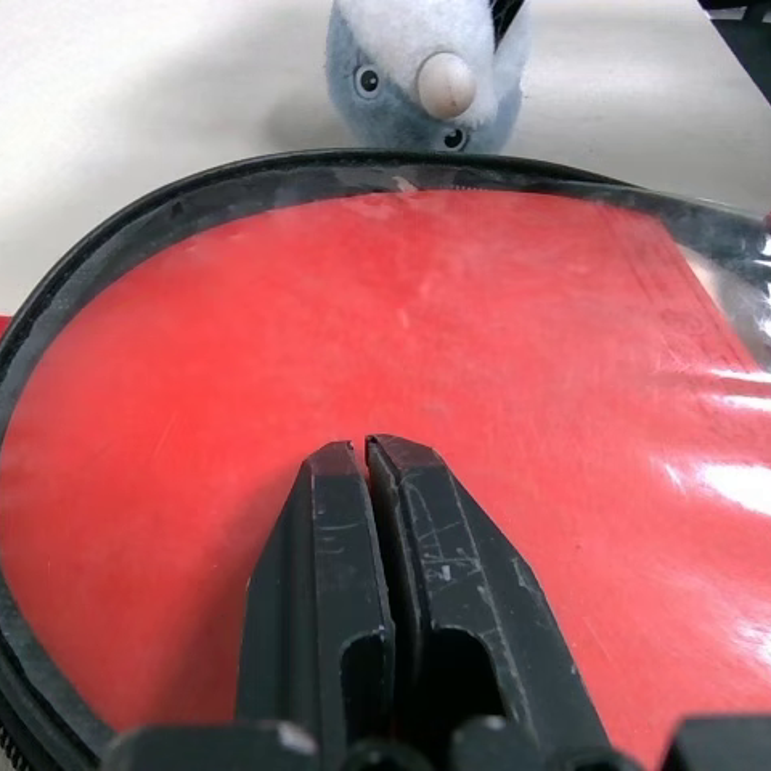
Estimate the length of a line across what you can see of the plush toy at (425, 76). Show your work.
True size ≈ 6.2 cm
Endpoints: (326, 76), (521, 76)
Apparent size = 521 - 326 = 195 px
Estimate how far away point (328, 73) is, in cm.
20.5
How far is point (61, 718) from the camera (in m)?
0.076
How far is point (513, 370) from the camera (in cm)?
12.7
